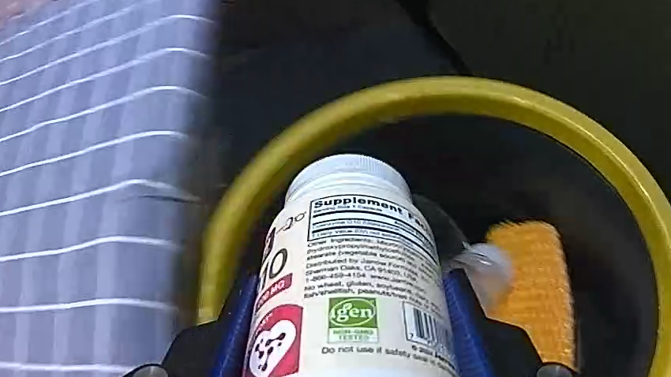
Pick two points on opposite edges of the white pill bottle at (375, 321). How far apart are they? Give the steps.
Real span ≈ 3.9 cm
Endpoints: (252, 321), (448, 321)
Apparent span = 448 − 252 = 196 px
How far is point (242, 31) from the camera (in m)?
0.448
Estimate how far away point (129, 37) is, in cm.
26.5
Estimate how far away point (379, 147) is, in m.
0.273
